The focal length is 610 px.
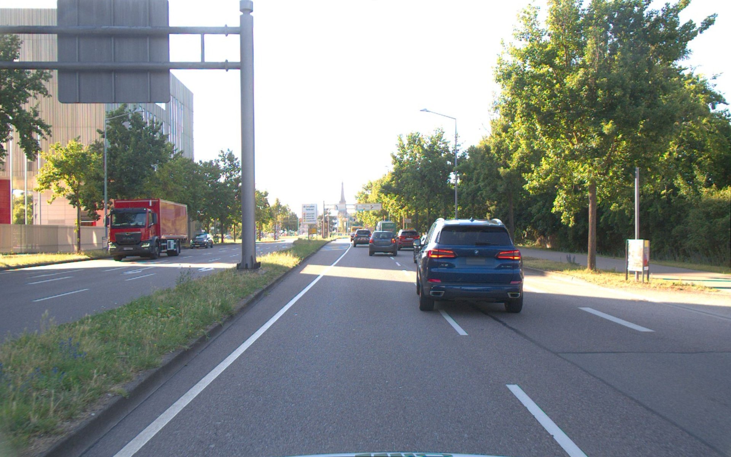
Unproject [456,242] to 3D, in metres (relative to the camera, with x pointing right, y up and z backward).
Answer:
(1.48, -0.29, -10.72)

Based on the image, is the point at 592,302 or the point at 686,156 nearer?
the point at 592,302

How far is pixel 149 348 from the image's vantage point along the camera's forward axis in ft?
22.2

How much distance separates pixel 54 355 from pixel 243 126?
12.9m

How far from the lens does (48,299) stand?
1411cm

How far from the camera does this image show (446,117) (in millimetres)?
47173

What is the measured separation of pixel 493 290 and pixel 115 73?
13.6m

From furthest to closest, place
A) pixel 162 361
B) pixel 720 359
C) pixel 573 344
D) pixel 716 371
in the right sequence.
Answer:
pixel 573 344 → pixel 720 359 → pixel 716 371 → pixel 162 361

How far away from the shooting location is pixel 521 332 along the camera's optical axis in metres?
9.61

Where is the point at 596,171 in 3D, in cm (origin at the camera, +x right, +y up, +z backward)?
(779, 177, -2128)

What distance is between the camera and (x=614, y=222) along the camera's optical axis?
3433 centimetres

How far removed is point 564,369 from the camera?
7131 millimetres

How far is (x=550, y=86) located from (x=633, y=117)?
297 cm

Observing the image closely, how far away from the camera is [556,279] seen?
2030cm

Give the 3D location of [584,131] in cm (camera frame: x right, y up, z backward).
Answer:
(723, 301, -2087)

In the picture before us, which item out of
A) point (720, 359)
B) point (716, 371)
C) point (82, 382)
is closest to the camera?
point (82, 382)

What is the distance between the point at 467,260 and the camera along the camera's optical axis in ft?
34.1

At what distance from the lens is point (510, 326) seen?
10.3 m

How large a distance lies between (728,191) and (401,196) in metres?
46.1

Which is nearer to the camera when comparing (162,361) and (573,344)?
(162,361)

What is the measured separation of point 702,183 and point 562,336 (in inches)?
981

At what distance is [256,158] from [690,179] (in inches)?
958

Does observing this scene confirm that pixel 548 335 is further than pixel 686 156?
No
